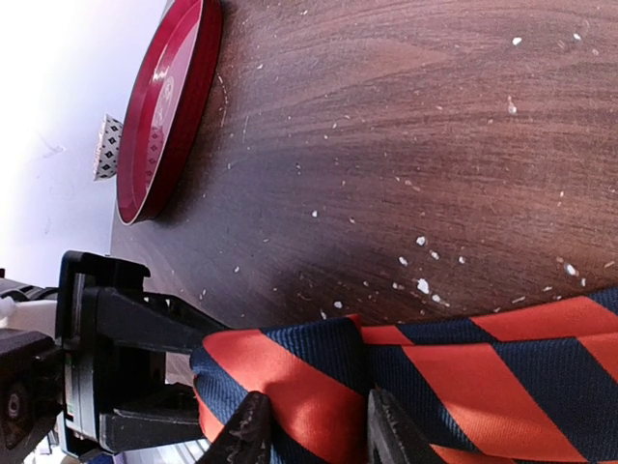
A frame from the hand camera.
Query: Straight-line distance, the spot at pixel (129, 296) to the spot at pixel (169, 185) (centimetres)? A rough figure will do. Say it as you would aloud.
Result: eighteen centimetres
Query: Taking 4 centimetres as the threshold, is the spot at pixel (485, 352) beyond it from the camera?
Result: yep
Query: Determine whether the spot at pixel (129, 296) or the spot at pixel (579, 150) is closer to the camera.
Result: the spot at pixel (579, 150)
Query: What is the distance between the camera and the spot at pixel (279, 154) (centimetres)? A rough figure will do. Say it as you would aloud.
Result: seventeen centimetres
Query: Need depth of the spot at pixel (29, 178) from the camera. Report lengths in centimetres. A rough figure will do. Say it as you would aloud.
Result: forty-seven centimetres
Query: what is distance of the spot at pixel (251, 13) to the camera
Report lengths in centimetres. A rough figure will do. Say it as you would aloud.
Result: twenty-two centimetres
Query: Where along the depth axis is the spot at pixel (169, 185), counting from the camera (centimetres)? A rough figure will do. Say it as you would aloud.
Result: twenty-eight centimetres
